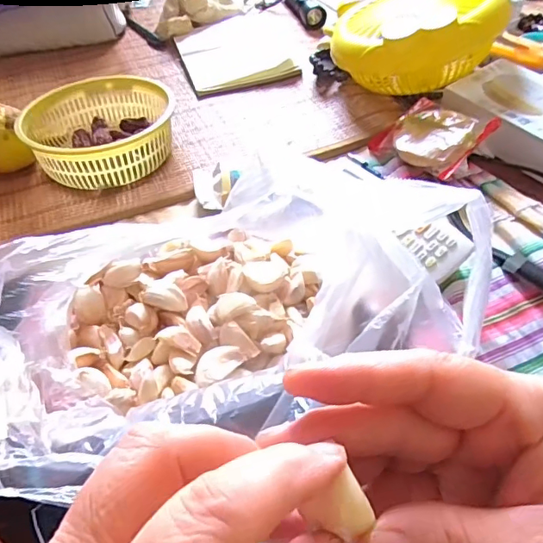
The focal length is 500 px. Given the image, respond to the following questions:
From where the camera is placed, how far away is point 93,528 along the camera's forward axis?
0.384 feet

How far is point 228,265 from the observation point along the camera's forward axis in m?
0.38

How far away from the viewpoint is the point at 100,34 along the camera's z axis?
74.6cm

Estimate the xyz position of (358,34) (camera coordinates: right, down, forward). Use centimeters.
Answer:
(9.2, -25.1, 53.2)

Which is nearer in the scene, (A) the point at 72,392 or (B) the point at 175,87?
(A) the point at 72,392

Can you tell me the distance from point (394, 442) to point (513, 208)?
1.149 feet

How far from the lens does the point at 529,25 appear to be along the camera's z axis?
0.81m

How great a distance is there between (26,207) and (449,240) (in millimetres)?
388

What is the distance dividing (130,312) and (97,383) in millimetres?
59

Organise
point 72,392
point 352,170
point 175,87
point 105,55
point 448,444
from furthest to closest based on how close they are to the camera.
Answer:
point 105,55 → point 175,87 → point 352,170 → point 72,392 → point 448,444

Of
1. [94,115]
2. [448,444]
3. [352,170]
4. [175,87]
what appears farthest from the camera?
[175,87]

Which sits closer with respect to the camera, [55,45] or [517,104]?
[517,104]

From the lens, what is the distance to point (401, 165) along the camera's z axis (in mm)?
496

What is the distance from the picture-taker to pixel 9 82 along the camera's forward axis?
68.5cm

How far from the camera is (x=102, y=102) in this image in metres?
0.56

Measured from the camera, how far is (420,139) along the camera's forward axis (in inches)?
19.09

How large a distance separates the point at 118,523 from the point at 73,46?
796 millimetres

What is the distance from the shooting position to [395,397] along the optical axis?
15.5 centimetres

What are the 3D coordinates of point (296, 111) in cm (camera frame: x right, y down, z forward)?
(2.9, -18.5, 58.1)

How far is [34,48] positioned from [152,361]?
2.082 ft

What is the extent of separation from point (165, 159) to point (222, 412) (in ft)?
1.15

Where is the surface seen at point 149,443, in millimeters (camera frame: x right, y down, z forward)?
(-32, 44, 129)

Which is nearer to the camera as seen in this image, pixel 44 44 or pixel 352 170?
pixel 352 170
